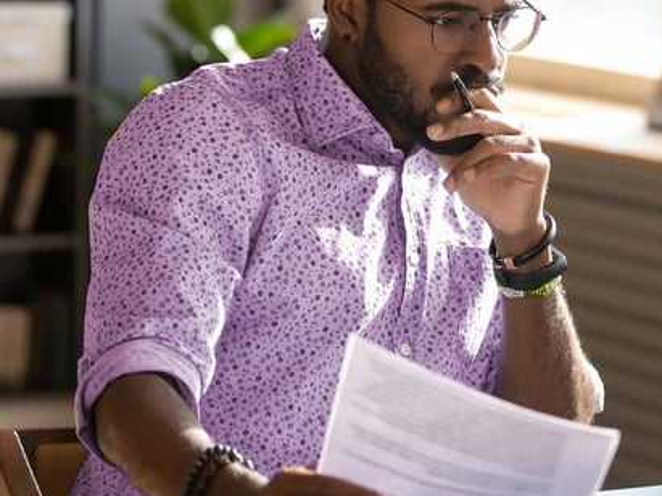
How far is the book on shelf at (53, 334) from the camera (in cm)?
698.7
